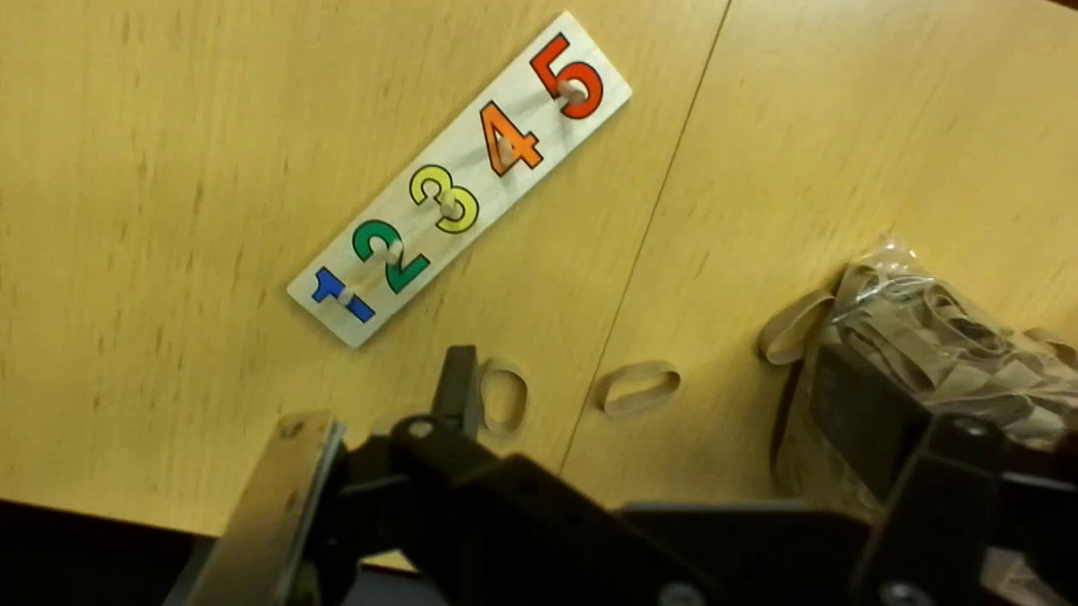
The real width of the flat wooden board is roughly 5.2 cm.
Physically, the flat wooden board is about 21.4 cm in length.
